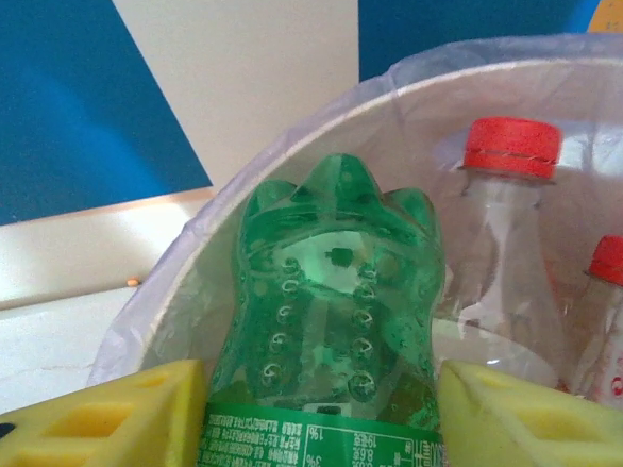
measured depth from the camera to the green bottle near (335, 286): 96 mm
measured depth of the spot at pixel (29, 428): 64 mm
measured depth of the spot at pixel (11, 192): 313 mm
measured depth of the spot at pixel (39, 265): 409 mm
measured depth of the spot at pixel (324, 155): 143 mm
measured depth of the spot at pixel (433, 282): 111 mm
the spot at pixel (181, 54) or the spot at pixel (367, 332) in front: the spot at pixel (367, 332)
